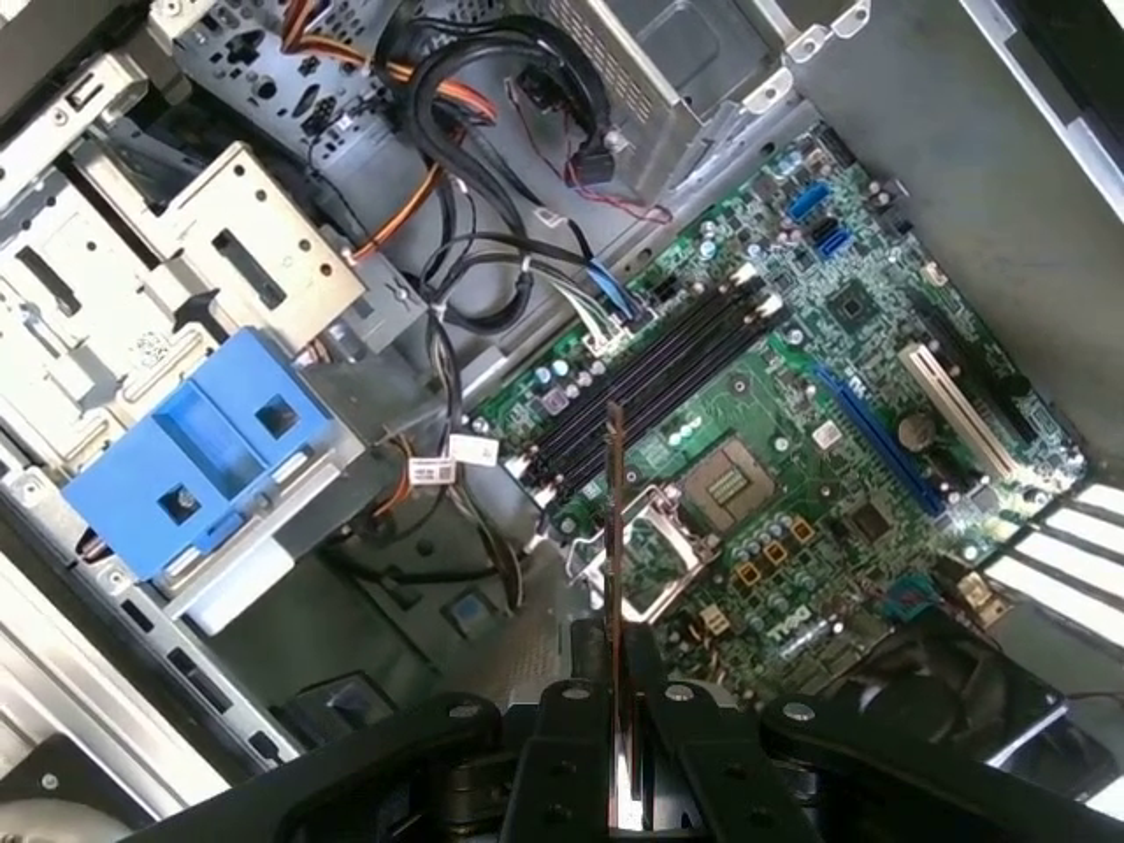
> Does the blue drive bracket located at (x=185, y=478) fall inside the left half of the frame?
yes
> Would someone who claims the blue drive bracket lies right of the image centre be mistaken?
yes
